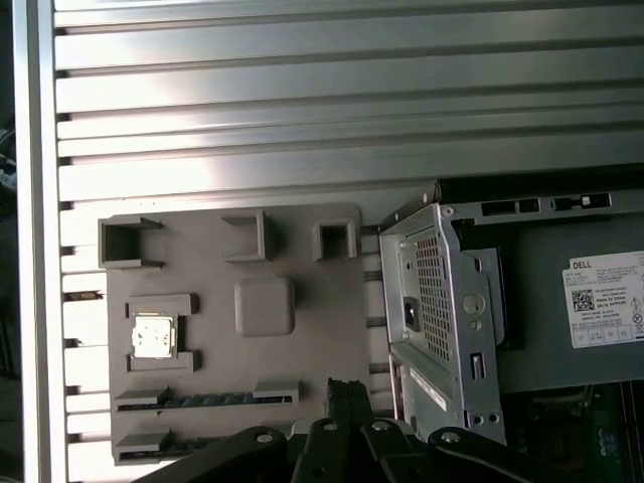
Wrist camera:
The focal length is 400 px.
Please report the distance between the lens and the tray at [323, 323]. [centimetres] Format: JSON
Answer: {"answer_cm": 33.8}
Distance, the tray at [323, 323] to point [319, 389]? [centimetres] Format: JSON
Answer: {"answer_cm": 5.6}
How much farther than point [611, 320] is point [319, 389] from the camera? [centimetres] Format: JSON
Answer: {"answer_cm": 14.6}
